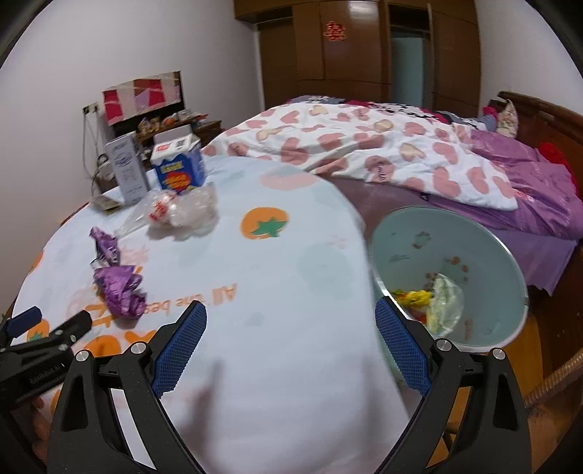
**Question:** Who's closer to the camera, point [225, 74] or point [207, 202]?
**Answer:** Point [207, 202] sits closer.

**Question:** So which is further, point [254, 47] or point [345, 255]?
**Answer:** Point [254, 47] lies farther out.

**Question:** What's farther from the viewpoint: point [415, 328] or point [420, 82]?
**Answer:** Point [420, 82] sits farther back.

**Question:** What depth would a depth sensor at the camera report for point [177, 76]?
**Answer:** I'd estimate 174 cm.

